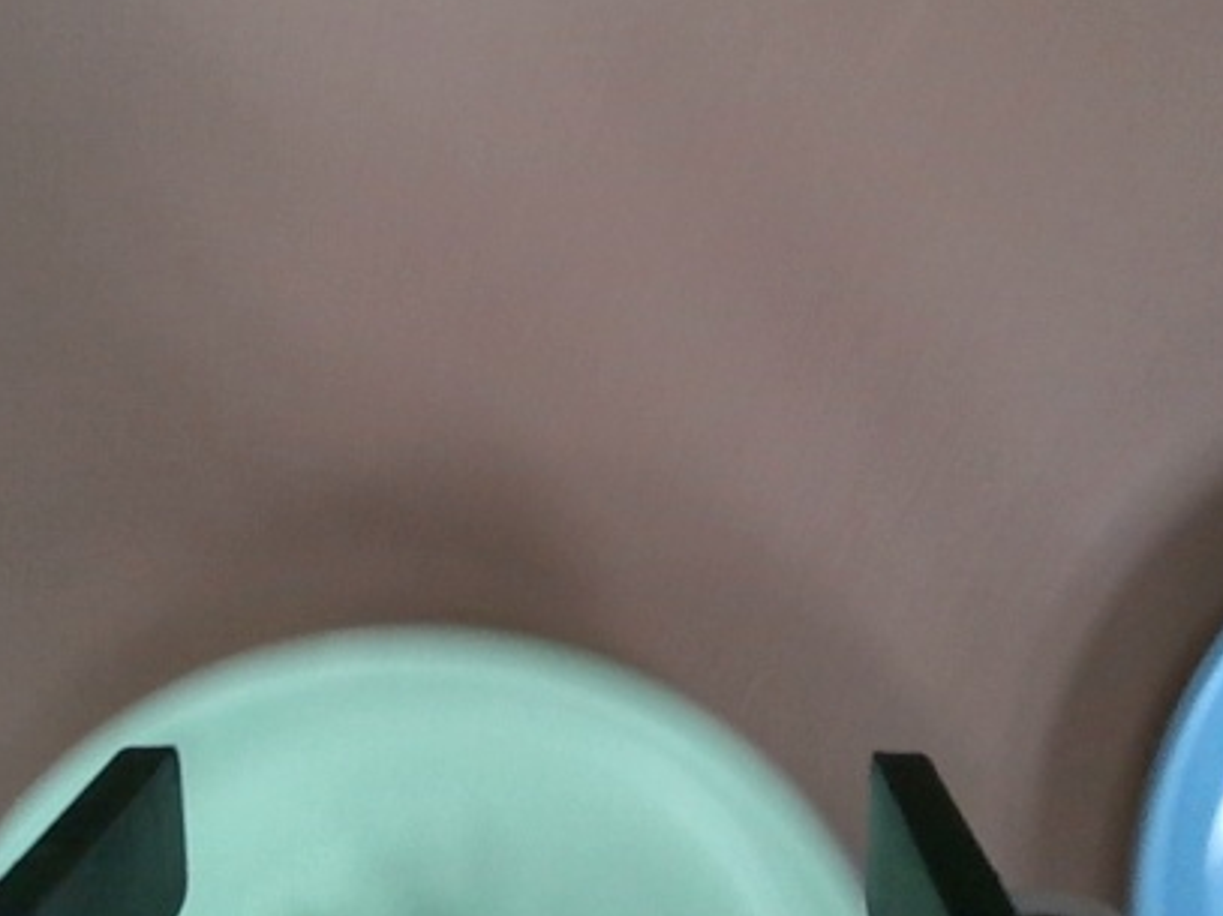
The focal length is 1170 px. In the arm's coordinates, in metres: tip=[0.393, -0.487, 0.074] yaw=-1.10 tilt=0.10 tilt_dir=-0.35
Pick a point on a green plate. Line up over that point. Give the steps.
Green plate: pixel (491, 815)
Where the gripper would land: (523, 677)
Gap right in the picture ≈ -0.007 m
Gap up in the picture ≈ -0.030 m
Picture right, in the arm's axes = (cos(yaw), sin(yaw)) = (cos(-1.10), sin(-1.10)) = (0.454, -0.891)
Picture up, in the arm's axes = (-sin(yaw), cos(yaw)) = (0.891, 0.454)
Move = gap right · picture right + gap up · picture up = -0.007 · (0.454, -0.891) + (-0.030) · (0.891, 0.454) = (-0.030, -0.007) m
Goal = tip + move = (0.393, -0.487) + (-0.030, -0.007) = (0.363, -0.494) m
Length of the move = √((-0.030)² + (-0.007)²) = 0.031 m
Lined up already (within 0.02 m)? 0.031 ≥ 0.02, so no
